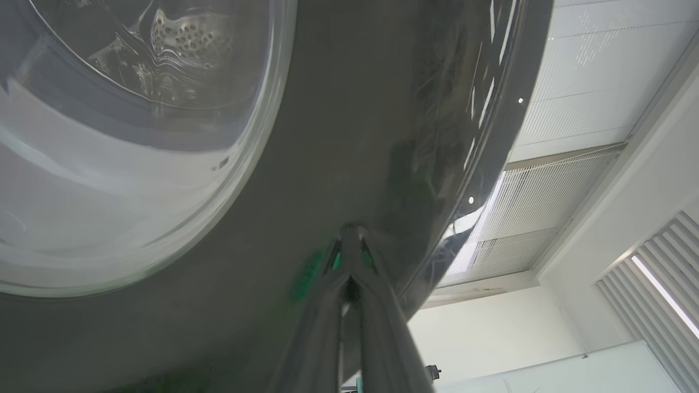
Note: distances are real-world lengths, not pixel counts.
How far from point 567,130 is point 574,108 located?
136 millimetres

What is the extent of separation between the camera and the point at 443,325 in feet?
7.282

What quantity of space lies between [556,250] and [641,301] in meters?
0.605

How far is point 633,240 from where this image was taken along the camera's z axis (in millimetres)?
1654

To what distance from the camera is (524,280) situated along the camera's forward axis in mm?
2384

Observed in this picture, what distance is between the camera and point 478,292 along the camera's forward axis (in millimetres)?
2373

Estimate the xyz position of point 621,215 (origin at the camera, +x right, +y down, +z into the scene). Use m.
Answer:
(1.824, 0.171, 1.708)

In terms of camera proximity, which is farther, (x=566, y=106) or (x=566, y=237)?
(x=566, y=237)

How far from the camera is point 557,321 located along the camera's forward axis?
83.57 inches

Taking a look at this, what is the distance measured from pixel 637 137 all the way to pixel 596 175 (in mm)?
309

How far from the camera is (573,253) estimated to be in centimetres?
208.0

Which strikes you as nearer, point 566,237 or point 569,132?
point 569,132

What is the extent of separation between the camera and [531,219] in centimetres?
195.0

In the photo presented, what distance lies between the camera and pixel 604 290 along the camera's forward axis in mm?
1900

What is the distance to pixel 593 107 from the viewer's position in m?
1.348

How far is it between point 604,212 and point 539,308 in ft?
3.160

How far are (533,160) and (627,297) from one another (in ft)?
4.183

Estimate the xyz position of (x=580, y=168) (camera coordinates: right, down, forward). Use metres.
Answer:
(1.459, -0.140, 1.636)

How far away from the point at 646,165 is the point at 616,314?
110.3 cm

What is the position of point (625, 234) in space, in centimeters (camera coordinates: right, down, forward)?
(184.7, 29.4, 169.7)
